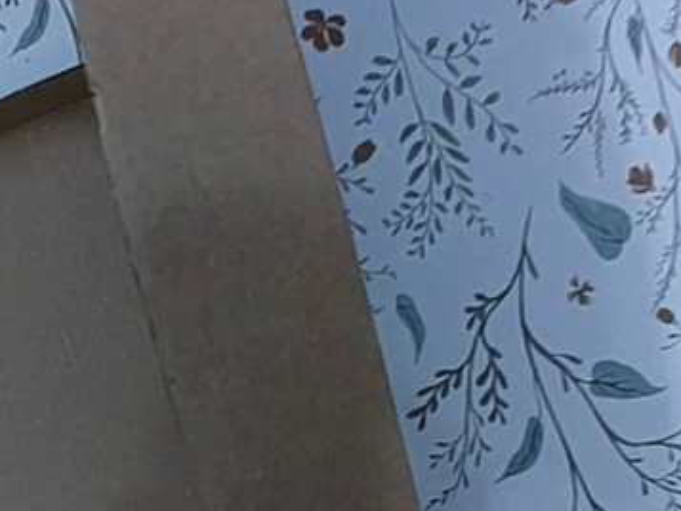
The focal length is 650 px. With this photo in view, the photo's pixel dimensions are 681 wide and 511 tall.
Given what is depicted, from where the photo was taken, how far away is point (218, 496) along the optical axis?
89mm

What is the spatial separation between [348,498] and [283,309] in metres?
0.030

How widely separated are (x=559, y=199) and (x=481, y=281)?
0.042 meters

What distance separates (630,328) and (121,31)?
207 mm

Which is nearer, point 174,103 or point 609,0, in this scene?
point 174,103

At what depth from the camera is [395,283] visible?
8.97 inches

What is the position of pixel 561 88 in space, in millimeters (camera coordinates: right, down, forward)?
(82, -63, 229)

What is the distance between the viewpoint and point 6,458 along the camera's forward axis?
0.222m

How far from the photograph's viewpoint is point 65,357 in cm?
22.3

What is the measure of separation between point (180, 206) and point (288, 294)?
0.020 meters

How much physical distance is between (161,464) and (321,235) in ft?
0.545

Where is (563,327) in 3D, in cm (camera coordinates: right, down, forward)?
(8.2, 2.5, 22.8)

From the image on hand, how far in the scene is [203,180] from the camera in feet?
0.295

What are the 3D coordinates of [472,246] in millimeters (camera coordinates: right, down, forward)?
(47, -3, 228)

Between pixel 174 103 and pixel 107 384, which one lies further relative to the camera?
pixel 107 384

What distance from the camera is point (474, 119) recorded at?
228 mm

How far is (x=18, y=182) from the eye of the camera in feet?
0.731

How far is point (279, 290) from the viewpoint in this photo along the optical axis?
0.297 ft

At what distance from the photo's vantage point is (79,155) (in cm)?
22.3

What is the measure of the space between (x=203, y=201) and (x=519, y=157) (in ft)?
0.539
